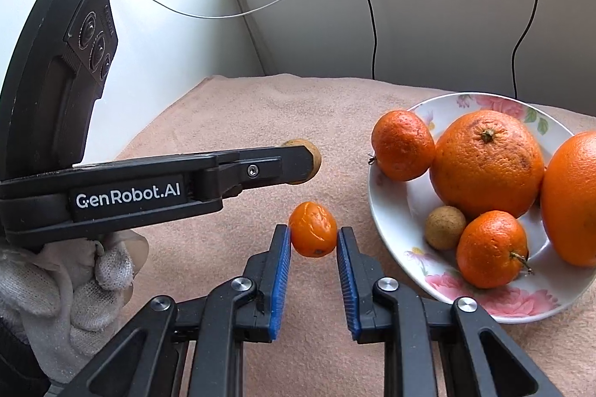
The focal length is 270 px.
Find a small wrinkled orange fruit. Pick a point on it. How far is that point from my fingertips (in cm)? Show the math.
Where the fingertips would meet: at (312, 239), depth ≈ 12.9 cm
Small wrinkled orange fruit: at (313, 235), depth ≈ 11.9 cm
Forward = object depth - fingertip depth = 11.9 - 12.9 = -1.0 cm
Right of the fingertips ≈ 0.0 cm
Down from the fingertips ≈ -0.5 cm
Straight-line distance = √(forward² + right² + down²) = √((-1.0)² + 0.0² + (-0.5)²) = 1.1 cm
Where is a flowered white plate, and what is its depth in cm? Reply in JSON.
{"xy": [395, 205], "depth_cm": 14.8}
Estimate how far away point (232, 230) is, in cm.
19.4
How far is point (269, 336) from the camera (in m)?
0.063
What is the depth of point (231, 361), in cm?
4.7
